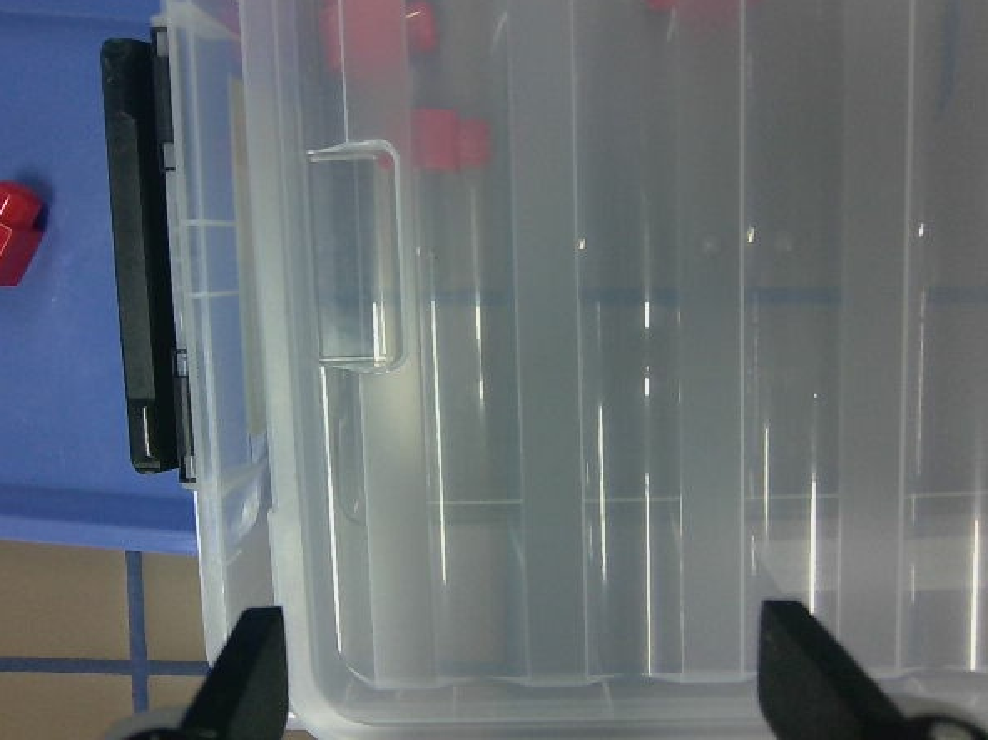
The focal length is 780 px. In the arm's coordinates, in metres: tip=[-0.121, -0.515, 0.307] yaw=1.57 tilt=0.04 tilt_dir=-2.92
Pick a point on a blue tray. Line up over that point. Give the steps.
Blue tray: at (24, 455)
Spot straight below the gripper: (487, 398)
Gap right in the image ≈ -0.287 m
Gap up in the image ≈ -0.031 m
Image right, in the arm's axes = (cos(yaw), sin(yaw)) = (cos(1.57), sin(1.57)) = (0.001, 1.000)
Image up, in the arm's axes = (-sin(yaw), cos(yaw)) = (-1.000, 0.001)
Move = gap right * image right + gap up * image up = -0.287 * (0.001, 1.000) + (-0.031) * (-1.000, 0.001) = (0.031, -0.287) m
Target = tip + move = (-0.121, -0.515) + (0.031, -0.287) = (-0.090, -0.802) m
Length of the move = sqrt(0.031^2 + (-0.287)^2) = 0.289 m
Lined up already (within 0.02 m)? 0.289 >= 0.02, so no
